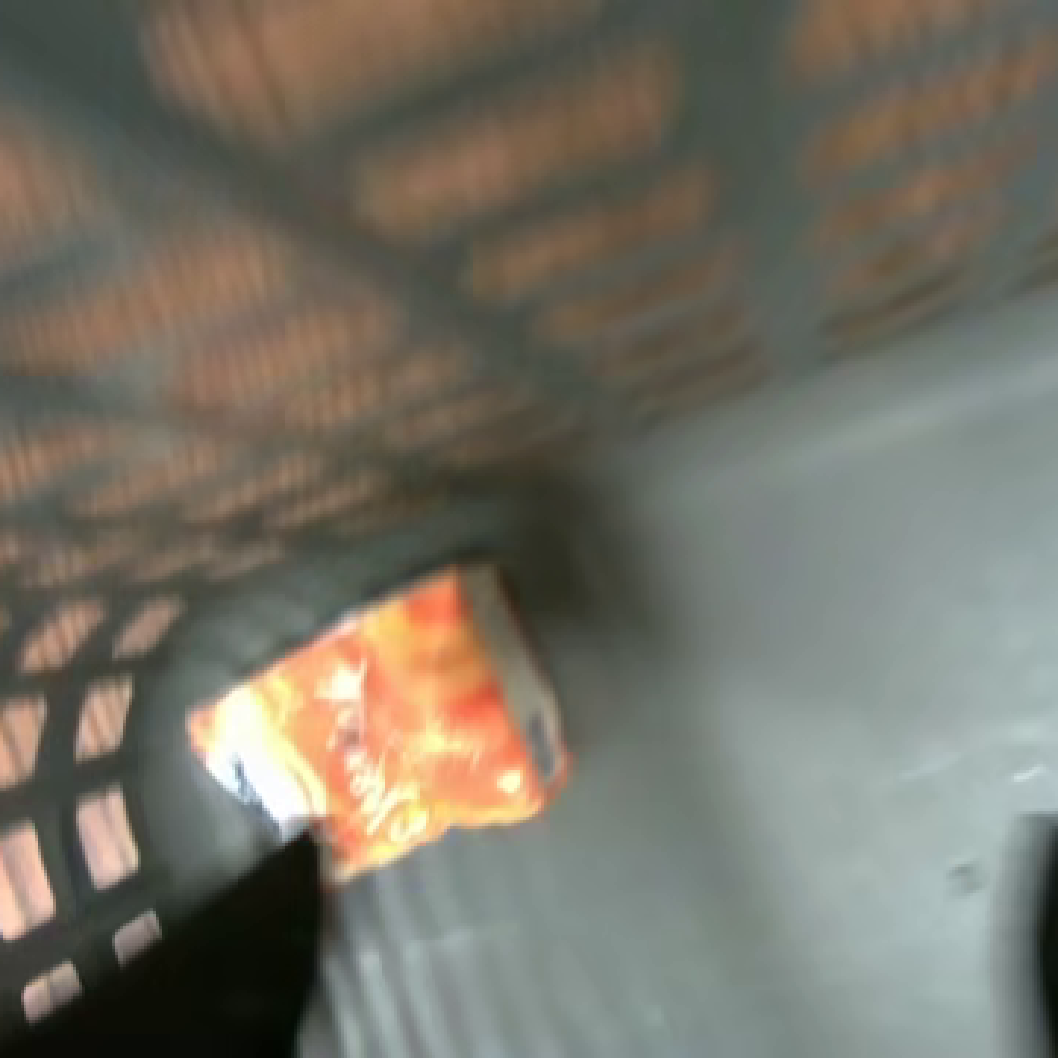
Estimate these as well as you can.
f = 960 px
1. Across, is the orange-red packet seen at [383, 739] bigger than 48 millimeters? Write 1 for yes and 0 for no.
1
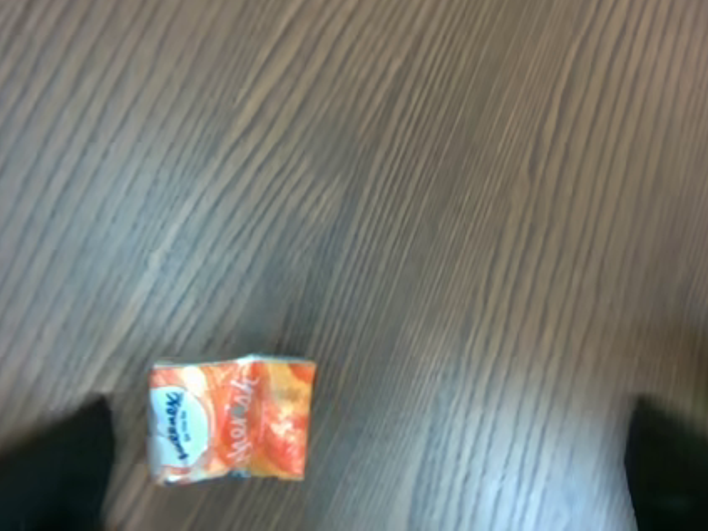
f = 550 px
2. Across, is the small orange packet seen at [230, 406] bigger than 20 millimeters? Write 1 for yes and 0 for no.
1
